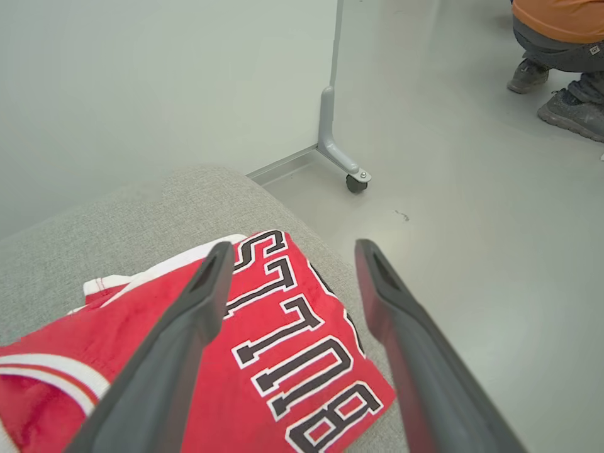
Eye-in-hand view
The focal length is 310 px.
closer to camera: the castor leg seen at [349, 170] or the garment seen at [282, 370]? the garment
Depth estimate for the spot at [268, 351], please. 18.8 cm
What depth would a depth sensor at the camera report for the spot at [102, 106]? 49.7 cm
